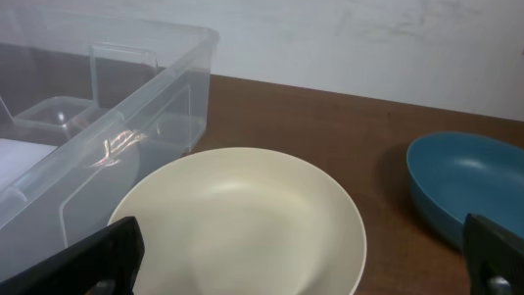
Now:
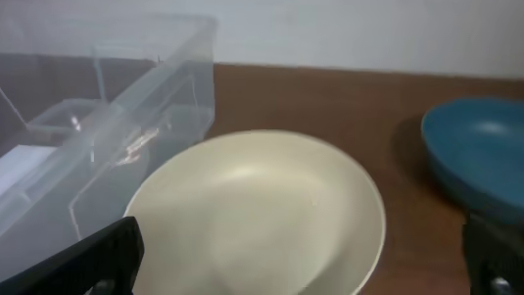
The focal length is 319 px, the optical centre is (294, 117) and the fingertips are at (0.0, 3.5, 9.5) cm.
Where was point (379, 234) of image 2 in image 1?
[361, 257]
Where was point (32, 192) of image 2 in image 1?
[29, 191]
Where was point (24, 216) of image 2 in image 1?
[19, 214]
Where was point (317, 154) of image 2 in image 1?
[305, 175]
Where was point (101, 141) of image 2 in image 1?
[98, 145]
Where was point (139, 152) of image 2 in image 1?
[128, 156]
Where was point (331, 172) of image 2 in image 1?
[316, 194]
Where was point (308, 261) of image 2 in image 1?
[289, 277]
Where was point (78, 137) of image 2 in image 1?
[76, 140]
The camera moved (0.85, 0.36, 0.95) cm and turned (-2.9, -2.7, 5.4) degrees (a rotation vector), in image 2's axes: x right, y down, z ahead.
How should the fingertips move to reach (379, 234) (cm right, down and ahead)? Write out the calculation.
Match in image 1: (361, 257)
Lens distortion: small
Corrected for the turn = (361, 257) rotated by (2.9, 2.7, -5.4) degrees = (387, 232)
Disparity in x = 387 - 379 = 8 px, too small to triangulate
Depth by eye: about 22.9 cm
Right of the camera = (x - centre x) * depth / focal length = (379 - 294) * 22.9 / 319 = 6.1 cm
Down from the camera = (y - centre y) * depth / focal length = (234 - 117) * 22.9 / 319 = 8.4 cm
Offset = (right, down, depth) - fingertips = (6.1, 8.4, 22.9) - (0.0, 3.5, 9.5) = (6.1, 4.9, 13.4) cm
Is that point where the fingertips would close? no
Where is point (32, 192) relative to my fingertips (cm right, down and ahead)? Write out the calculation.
Match in image 1: (29, 191)
Lens distortion: small
Corrected for the turn = (29, 191) rotated by (2.9, 2.7, -5.4) degrees = (63, 195)
Disparity in x = 63 - 32 = 31 px
Pixels from centre = 63 - 294 = -231 px
Depth = (focal length * move right - pixels from centre * move ahead) / disparity = (319 * 0.85 - (-231) * 0.95) / 31 = (271.15 - (-219.45)) / 31 = 490.6 / 31 = 15.8 cm
Right of the camera: about -13.2 cm
Down from the camera: about 3.8 cm
Offset = (right, down, depth) - fingertips = (-13.2, 3.8, 15.8) - (0.0, 3.5, 9.5) = (-13.2, 0.3, 6.3) cm
Is that point where the fingertips would close? no
